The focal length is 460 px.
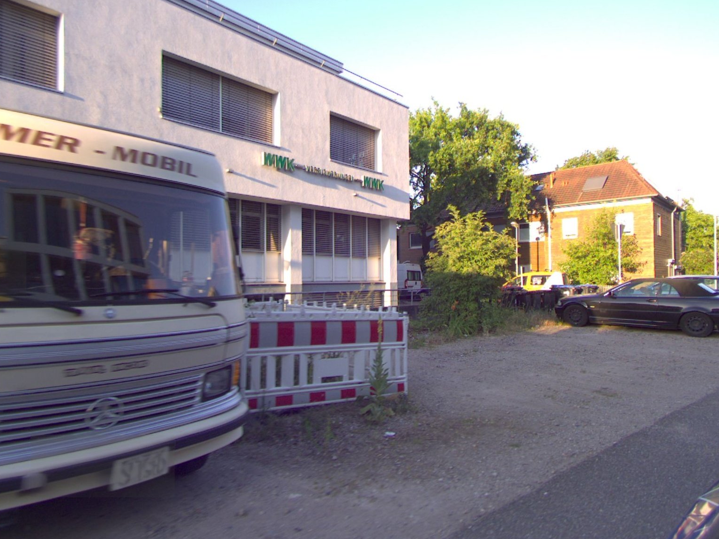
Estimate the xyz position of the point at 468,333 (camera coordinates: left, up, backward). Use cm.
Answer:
(-266, -151, -1154)

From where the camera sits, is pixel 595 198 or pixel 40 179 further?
pixel 595 198

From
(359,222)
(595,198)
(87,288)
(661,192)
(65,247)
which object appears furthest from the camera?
(595,198)

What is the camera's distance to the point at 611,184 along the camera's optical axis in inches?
1193

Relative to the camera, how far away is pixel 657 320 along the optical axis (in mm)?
11914

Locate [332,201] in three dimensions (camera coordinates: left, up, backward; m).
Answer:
(0.98, 2.36, -16.64)

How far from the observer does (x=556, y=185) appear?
3338 cm

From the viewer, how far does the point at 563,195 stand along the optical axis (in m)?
31.8

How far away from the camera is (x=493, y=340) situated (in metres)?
10.6

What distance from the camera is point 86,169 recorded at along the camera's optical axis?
2.62 meters

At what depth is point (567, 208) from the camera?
31.1m

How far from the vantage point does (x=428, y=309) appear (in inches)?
515

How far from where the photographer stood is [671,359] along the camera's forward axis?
8413mm

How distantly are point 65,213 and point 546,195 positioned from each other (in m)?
33.0

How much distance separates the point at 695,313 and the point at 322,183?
11.2m

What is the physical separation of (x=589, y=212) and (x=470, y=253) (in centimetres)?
2190

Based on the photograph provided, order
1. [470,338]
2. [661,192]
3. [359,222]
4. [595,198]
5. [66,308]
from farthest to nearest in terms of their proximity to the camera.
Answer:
[595,198] → [661,192] → [359,222] → [470,338] → [66,308]

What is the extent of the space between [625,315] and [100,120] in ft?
43.0

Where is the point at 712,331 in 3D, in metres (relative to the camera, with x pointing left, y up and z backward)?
(-8.37, -1.42, -11.44)

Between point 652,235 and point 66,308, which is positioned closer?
point 66,308

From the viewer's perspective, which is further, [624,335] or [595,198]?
[595,198]

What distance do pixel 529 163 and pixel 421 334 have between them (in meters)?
27.0

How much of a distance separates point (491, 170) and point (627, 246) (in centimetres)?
934
